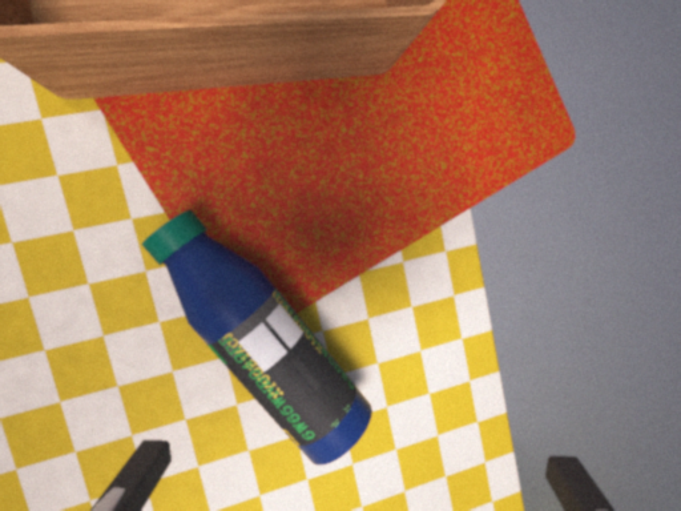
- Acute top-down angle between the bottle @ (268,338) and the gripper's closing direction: 51°
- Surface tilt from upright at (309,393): 80°
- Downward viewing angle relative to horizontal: 78°
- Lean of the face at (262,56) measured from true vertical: 0°
